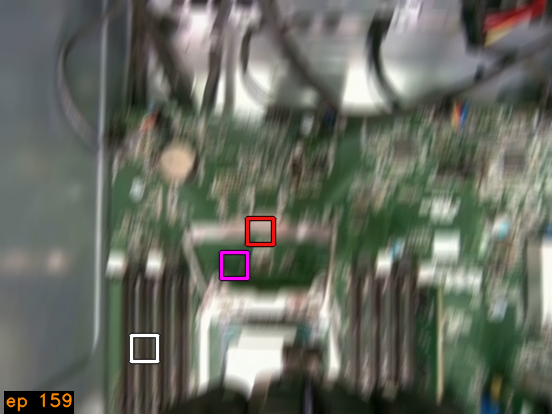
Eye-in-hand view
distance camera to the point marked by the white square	18.6 centimetres
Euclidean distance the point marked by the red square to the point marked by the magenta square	2.3 centimetres
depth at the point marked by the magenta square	18.7 centimetres
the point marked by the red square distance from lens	18.6 centimetres
